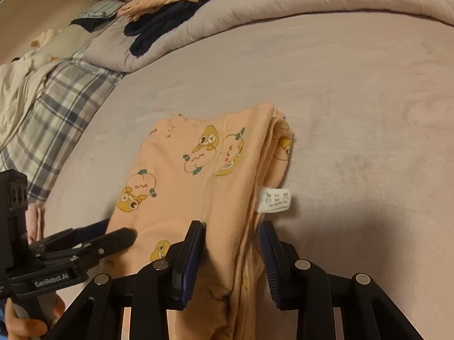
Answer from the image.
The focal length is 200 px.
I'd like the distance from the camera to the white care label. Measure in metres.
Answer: 0.110
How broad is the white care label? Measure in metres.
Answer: 0.019
